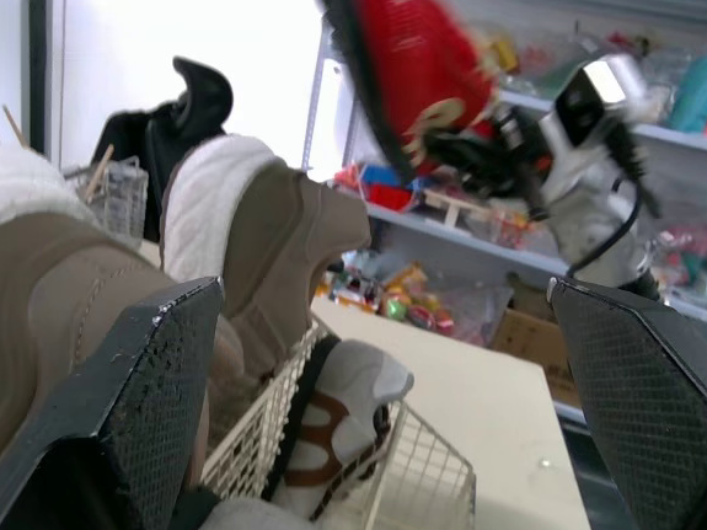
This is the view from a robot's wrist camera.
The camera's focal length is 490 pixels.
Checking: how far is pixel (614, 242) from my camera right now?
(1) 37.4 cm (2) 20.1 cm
1
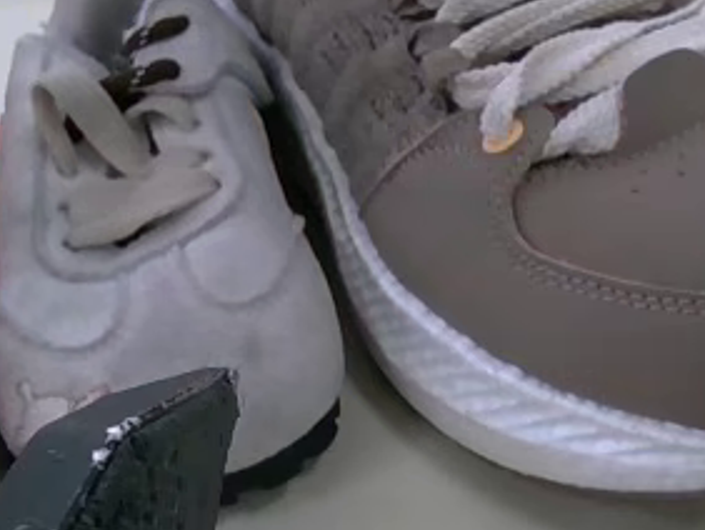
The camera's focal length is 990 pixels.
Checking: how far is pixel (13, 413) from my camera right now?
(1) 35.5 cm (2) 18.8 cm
2
